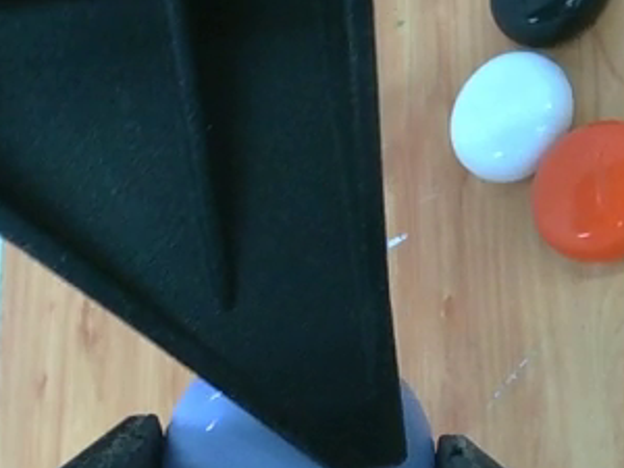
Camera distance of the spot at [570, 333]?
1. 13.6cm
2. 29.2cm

2.

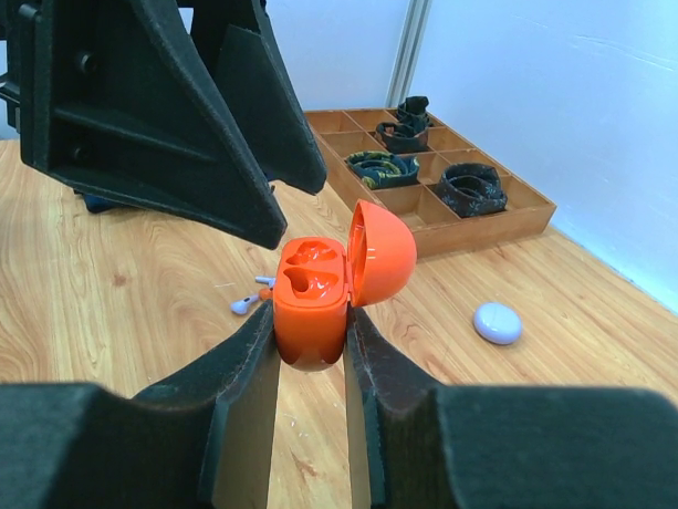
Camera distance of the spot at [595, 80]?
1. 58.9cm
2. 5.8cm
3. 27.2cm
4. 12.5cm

1.

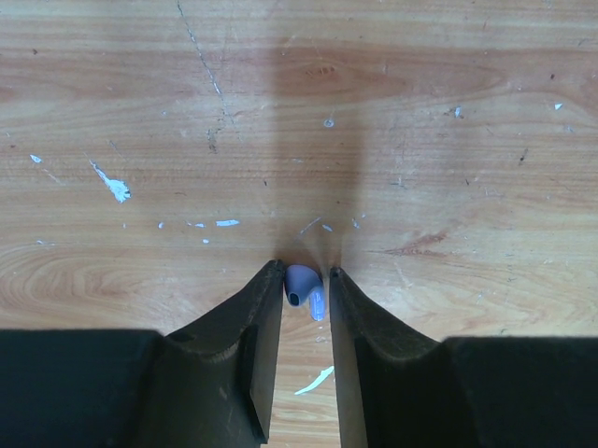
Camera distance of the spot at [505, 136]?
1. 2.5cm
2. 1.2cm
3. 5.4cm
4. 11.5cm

4.

